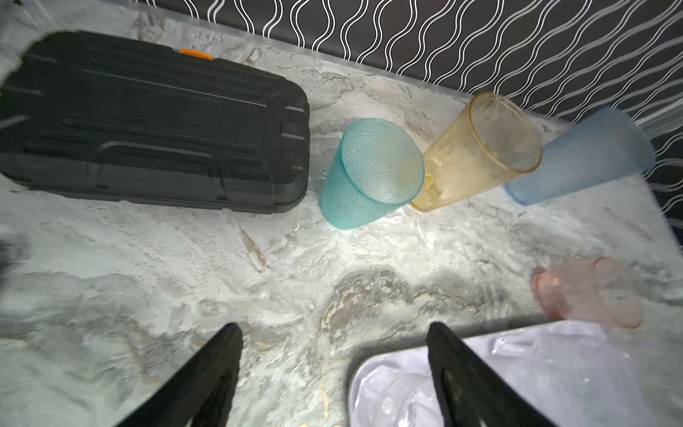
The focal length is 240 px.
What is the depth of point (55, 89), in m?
0.193
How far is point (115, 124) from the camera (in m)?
0.196
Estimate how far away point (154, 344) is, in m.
0.207
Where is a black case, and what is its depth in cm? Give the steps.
Pixel: (131, 120)
Endpoints: (148, 203), (161, 46)
Size in the image = √((161 − 148)² + (203 − 46)²) = 158 px
Actual size ≈ 14.4 cm
Depth = focal length × actual size / size in the image = 240 × 14.4 / 158 = 21.9 cm
